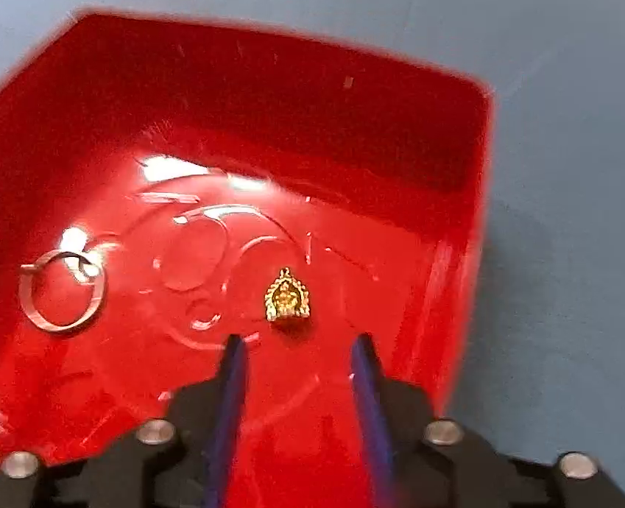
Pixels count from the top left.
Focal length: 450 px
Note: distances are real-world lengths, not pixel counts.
1. The spot at pixel 203,218 and the spot at pixel 361,297: distance?
Roughly 3.5 inches.
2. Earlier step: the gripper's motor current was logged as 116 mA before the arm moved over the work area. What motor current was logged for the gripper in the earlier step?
116 mA
3. The spot at pixel 99,255 and the gold pendant seen at 288,297: distance?
roughly 4.0 inches
4. Out of the spot at pixel 547,473 and the spot at pixel 203,218, which one is the farther away?
Probably the spot at pixel 203,218.
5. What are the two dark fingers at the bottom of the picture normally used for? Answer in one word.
Gripping
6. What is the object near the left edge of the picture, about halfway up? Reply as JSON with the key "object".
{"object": "an open metal ring"}
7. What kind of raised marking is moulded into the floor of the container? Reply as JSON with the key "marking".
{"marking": "curved lines and circles"}
